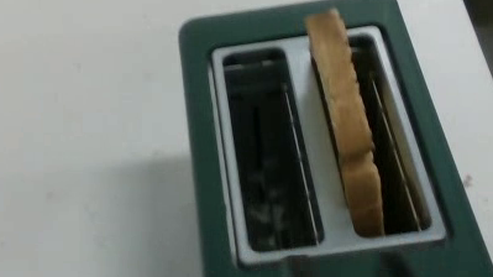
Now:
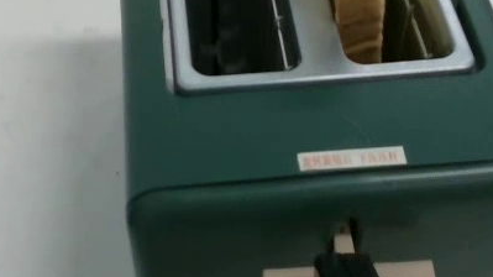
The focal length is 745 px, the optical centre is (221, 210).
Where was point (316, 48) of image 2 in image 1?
[335, 228]
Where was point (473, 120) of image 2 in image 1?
out of view
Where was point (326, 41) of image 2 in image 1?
[342, 223]
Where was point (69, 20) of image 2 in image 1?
[140, 143]
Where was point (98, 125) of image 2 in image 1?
[169, 234]
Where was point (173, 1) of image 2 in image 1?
[232, 191]
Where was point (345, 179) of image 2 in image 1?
out of view
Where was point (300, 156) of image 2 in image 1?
out of view
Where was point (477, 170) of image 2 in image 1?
out of view
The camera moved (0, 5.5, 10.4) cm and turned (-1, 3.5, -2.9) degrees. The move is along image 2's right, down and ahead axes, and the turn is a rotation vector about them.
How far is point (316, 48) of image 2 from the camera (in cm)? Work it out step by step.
Match in image 1: (335, 228)
Lens distortion: small
Without the rotation = (335, 228) rotated by (1, -3.5, 2.9) degrees = (288, 219)
Disparity in y = 219 − 48 = 171 px
Pixels from centre = 219 − 210 = 9 px
Depth = (focal length × move down − pixels from centre × move ahead) ÷ disparity = (745 × 5.5 − 9 × 10.4) ÷ 171 = (4097.5 − 93.6) ÷ 171 = 4003.9 ÷ 171 = 23.4 cm
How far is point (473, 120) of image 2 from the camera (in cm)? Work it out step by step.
Match in image 1: out of view, so can't triangulate
Depth by eye ≈ 21.9 cm
